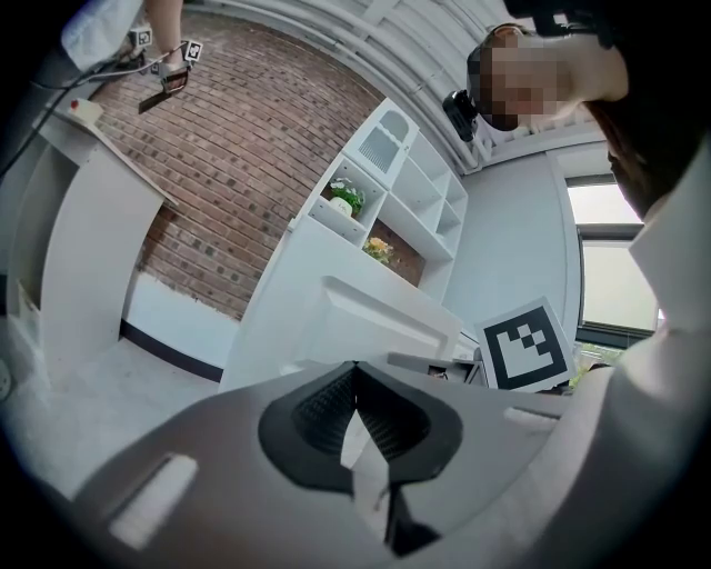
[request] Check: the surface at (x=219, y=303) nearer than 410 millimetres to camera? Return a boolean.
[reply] false
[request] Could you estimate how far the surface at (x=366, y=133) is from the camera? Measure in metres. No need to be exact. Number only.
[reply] 0.68
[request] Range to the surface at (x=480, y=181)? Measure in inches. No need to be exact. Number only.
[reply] 60
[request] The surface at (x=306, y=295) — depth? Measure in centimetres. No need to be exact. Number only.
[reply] 17
